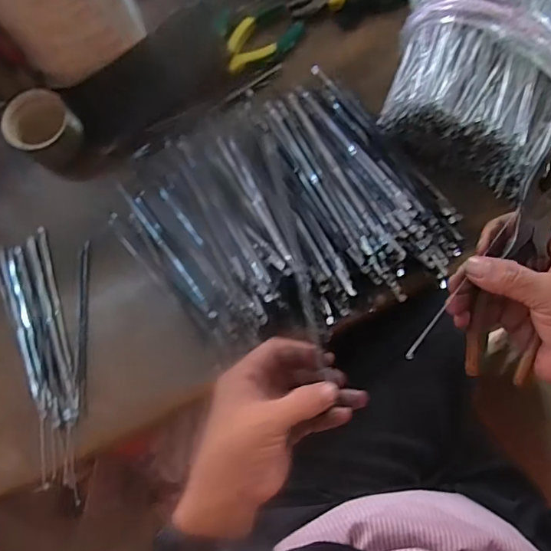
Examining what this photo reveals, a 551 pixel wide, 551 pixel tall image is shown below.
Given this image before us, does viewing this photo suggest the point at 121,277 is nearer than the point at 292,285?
No

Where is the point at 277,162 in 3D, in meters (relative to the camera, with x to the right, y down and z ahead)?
(0.004, -0.104, 0.485)

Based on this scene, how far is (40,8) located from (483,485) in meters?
0.607

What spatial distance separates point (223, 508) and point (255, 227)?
0.855 ft

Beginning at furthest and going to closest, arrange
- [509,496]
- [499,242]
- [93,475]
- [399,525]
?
[93,475], [509,496], [399,525], [499,242]

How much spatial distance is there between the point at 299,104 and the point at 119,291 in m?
0.262

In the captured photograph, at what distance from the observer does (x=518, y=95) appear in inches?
17.50

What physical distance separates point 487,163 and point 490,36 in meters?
0.108

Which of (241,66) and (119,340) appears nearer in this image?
(119,340)

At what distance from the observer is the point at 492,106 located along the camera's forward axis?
438 mm

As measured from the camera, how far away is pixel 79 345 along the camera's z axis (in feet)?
1.665

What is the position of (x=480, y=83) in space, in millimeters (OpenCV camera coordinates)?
(185, -169, 443)

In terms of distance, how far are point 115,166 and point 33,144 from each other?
3.05 inches

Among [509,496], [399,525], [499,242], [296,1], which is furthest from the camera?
[296,1]

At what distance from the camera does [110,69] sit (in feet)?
1.947

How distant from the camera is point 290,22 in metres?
0.584

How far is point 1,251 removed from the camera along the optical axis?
55.3 cm

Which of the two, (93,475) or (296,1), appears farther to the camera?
(93,475)

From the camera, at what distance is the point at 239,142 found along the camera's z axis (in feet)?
1.675

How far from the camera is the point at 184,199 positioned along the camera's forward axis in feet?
1.672

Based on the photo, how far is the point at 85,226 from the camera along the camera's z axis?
545mm

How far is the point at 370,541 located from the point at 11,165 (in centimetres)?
53.5

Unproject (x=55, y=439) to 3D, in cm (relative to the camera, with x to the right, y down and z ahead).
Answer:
(-21.0, 16.1, 47.7)
